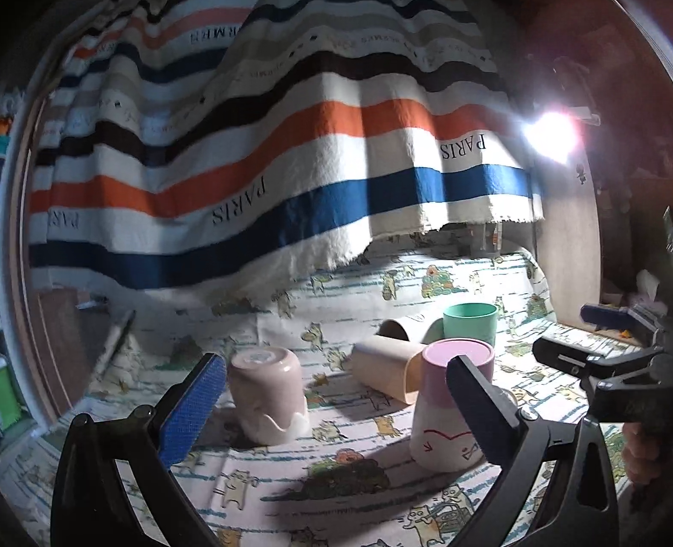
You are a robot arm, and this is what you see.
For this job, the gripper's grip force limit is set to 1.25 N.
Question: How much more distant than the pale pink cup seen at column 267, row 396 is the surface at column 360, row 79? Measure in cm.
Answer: 17.2

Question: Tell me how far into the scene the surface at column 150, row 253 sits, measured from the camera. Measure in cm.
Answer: 36.1

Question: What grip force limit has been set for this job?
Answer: 1.25 N

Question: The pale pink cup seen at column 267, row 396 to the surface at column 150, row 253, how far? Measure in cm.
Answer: 32.0

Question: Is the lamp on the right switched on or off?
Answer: Switched on

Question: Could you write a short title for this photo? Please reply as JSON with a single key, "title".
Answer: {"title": "Robot gripper facing cups on a cat-print cloth"}

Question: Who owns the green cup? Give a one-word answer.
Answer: Unknown

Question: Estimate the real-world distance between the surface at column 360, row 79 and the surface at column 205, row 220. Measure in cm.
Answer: 38.9

